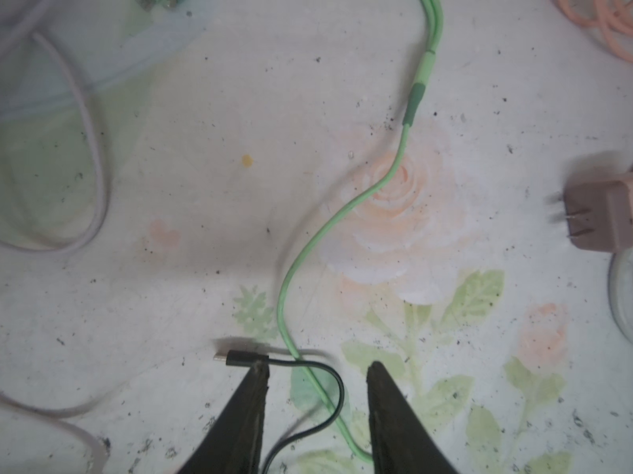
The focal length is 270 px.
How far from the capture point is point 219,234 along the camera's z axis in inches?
5.93

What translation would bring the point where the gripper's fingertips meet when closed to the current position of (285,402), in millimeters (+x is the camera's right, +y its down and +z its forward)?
(-18, 45, 67)

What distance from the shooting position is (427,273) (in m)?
0.17

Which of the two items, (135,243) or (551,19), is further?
(551,19)

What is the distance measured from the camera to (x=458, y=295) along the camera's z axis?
0.578 feet

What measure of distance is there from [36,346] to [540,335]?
0.31m

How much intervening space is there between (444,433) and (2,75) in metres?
0.32

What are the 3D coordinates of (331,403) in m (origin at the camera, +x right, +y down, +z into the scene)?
(0.009, 0.095, 0.166)

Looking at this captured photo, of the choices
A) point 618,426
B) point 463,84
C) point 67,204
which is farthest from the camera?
point 618,426

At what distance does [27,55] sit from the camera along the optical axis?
13.0 cm

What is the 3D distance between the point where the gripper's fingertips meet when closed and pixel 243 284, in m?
0.07

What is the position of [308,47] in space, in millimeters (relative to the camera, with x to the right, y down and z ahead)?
(-5, -103, 152)

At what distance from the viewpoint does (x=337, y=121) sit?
15.7cm

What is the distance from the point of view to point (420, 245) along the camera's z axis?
170 mm

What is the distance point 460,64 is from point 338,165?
0.10 m

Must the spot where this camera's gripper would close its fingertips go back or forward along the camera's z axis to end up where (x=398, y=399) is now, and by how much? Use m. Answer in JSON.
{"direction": "back", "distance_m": 0.020}

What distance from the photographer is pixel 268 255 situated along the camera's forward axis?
155 millimetres

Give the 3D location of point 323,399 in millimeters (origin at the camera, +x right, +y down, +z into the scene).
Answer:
(4, 92, 165)

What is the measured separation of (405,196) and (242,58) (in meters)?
0.12

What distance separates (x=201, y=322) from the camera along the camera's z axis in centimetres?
15.2

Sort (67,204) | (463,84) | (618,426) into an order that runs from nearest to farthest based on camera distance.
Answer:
(67,204)
(463,84)
(618,426)

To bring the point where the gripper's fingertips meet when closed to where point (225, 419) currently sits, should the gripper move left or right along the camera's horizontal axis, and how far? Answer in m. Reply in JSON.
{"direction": "left", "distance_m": 0.023}

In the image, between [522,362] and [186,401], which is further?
[522,362]

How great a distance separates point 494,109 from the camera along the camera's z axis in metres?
0.17

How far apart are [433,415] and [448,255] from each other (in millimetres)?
99

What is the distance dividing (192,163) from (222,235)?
40mm
